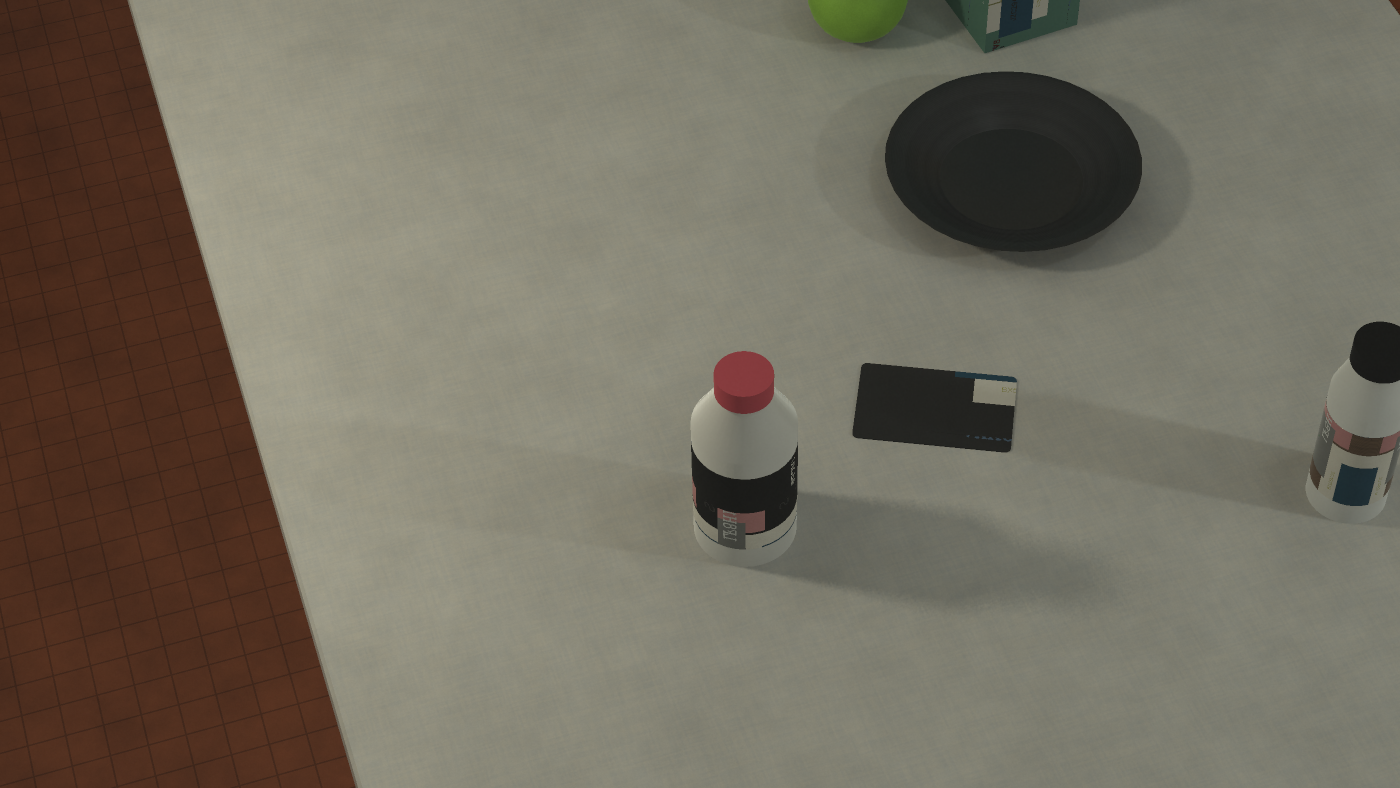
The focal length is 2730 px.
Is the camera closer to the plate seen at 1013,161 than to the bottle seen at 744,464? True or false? False.
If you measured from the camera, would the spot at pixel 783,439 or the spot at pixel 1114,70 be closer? The spot at pixel 783,439 is the nearer one.
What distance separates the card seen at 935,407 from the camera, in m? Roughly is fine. Roughly 1.5 m from the viewpoint.
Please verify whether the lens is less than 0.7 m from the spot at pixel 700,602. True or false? False.
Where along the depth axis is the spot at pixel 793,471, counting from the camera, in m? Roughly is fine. That's 1.4 m.
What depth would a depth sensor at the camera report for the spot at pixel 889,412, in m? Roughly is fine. About 1.5 m from the camera.
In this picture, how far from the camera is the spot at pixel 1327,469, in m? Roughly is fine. 1.4 m.
